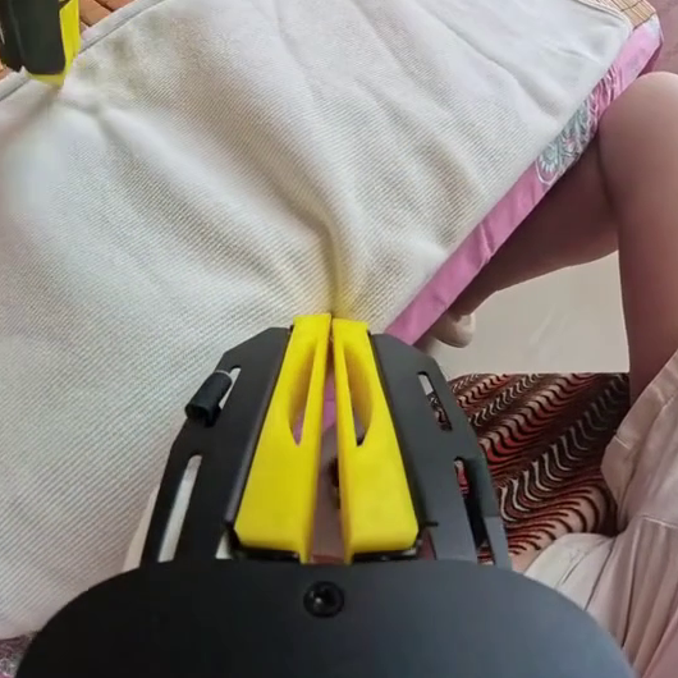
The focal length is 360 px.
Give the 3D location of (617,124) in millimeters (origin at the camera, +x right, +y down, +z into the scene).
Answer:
(287, -214, 261)

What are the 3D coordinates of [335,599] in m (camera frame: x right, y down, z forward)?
(0.000, 0.042, 0.050)

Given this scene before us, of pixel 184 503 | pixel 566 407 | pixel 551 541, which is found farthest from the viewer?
pixel 566 407

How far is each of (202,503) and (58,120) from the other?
20.4cm

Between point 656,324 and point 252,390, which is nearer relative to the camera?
point 252,390

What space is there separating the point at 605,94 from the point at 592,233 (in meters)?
0.166

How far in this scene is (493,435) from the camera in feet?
1.258

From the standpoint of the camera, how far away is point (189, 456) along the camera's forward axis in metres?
0.074

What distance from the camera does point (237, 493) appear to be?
0.224ft

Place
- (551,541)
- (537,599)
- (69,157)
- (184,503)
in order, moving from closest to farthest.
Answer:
(537,599) → (184,503) → (69,157) → (551,541)

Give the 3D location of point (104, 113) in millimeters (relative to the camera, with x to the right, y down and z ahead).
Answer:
(-128, -120, 146)

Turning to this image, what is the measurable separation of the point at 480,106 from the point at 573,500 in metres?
0.295

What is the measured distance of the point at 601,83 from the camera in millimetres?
274

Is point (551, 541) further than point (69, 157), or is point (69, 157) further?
point (551, 541)

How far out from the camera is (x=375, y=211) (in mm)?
171

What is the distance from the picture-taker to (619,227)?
27.6 centimetres

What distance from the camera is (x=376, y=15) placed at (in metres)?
0.206

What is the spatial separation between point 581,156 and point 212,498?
1.446ft

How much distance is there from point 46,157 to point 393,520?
218 mm

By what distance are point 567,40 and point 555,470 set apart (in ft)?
1.440

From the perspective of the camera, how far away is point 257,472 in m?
0.073

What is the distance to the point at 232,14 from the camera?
17.0 cm

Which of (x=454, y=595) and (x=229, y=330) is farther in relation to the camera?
(x=229, y=330)
